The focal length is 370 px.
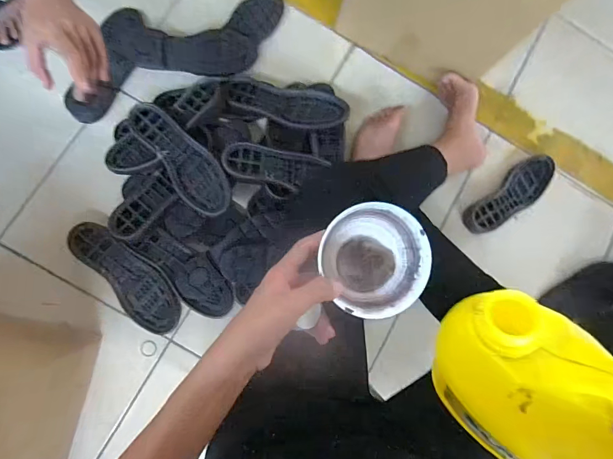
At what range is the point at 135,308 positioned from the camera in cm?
75.5

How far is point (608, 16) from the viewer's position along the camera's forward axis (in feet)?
3.399

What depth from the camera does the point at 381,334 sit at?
0.828 metres

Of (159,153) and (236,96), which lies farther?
(236,96)

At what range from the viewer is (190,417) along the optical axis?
314mm

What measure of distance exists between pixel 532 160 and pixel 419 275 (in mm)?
717

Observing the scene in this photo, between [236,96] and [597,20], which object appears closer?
[236,96]

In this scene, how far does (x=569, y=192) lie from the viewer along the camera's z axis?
2.976 ft

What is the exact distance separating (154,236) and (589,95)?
1.188 meters

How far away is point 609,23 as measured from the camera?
3.420 ft

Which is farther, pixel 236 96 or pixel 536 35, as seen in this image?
pixel 536 35

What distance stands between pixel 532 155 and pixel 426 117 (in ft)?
0.956

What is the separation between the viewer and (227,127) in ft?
2.576

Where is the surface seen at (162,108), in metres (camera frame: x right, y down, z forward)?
(-0.293, -0.245, 0.750)

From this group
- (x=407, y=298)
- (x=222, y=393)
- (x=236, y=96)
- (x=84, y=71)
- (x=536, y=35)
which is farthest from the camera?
(x=536, y=35)

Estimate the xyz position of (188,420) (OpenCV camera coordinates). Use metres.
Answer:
(-0.101, 0.162, 0.313)

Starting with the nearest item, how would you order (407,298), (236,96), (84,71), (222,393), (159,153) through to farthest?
(222,393)
(407,298)
(84,71)
(159,153)
(236,96)

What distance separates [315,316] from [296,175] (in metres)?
0.423

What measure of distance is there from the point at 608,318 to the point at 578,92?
2.016 feet

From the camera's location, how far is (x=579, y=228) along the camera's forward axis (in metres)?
0.916

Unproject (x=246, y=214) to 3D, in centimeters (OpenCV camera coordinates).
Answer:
(-12.7, -3.2, 78.5)

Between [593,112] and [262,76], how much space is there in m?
0.926

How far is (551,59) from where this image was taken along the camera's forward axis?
1013 mm
